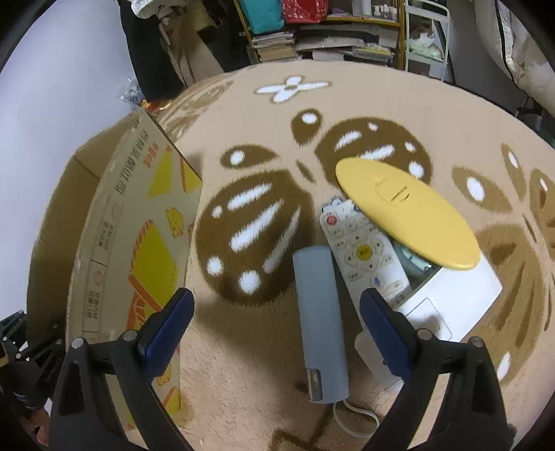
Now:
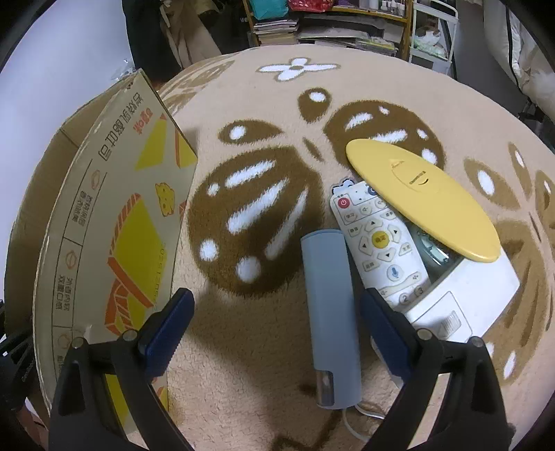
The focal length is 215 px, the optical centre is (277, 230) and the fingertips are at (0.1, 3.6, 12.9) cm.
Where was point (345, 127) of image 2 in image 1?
[335, 147]
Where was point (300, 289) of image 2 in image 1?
[294, 298]
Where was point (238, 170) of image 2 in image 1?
[238, 193]
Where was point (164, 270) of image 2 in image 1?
[176, 284]
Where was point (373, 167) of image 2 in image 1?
[357, 187]
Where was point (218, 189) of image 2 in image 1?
[221, 211]
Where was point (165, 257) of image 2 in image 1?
[177, 273]
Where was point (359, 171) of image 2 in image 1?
[345, 190]
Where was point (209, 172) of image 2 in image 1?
[213, 196]
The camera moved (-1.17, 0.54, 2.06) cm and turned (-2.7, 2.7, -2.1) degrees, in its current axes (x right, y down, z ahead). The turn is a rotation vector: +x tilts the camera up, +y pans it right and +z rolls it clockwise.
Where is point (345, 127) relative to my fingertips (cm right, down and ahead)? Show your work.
In image 1: (335, 147)
Lens distortion: too large to triangulate
Depth by eye ~ 17.5 cm
Right of the camera ~ 6.2 cm
Down from the camera ~ -9.5 cm
From the fingertips = (right, down, depth) - fingertips = (6.2, -9.5, 17.5) - (0.1, 3.6, 12.9) = (6.1, -13.1, 4.6) cm
If I closed now, would that point be between the fingertips? no
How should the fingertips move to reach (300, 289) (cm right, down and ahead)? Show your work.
In image 1: (294, 298)
Lens distortion: small
Without the rotation = (294, 298) rotated by (2.7, -2.7, 2.1) degrees = (281, 287)
Disparity in x = 281 - 300 = -19 px
Pixels from centre = 281 - 277 = 4 px
Depth = (focal length * move right - pixels from centre * move ahead) / disparity = (215 * (-1.17) - 4 * 2.06) / (-19) = (-251.55 - 8.24) / (-19) = -259.79 / (-19) = 13.7 cm
Right of the camera = (x - centre x) * depth / focal length = (300 - 277) * 13.7 / 215 = 1.5 cm
Down from the camera = (y - centre y) * depth / focal length = (289 - 230) * 13.7 / 215 = 3.8 cm
From the fingertips = (right, down, depth) - fingertips = (1.5, 3.8, 13.7) - (0.1, 3.6, 12.9) = (1.4, 0.2, 0.8) cm
If I closed now, would that point be between the fingertips? maybe
